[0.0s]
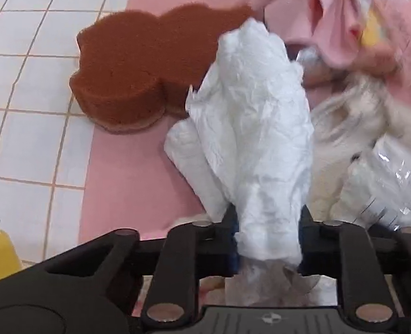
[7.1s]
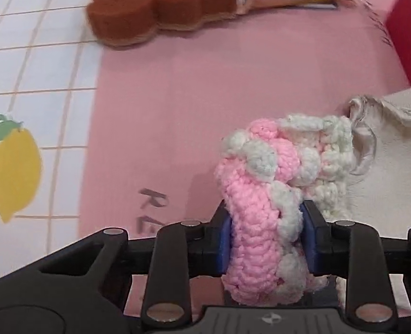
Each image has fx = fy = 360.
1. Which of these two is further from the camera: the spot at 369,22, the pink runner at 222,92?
The spot at 369,22 is the more distant one.
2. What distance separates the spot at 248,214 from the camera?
About 12.5 cm from the camera.
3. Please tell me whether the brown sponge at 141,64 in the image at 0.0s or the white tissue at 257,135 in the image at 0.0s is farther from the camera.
The brown sponge, by depth.
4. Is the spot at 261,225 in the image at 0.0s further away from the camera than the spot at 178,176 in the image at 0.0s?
No
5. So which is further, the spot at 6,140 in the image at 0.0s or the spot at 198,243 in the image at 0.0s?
Farther: the spot at 6,140 in the image at 0.0s
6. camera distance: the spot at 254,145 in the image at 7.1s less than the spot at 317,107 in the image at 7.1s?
Yes
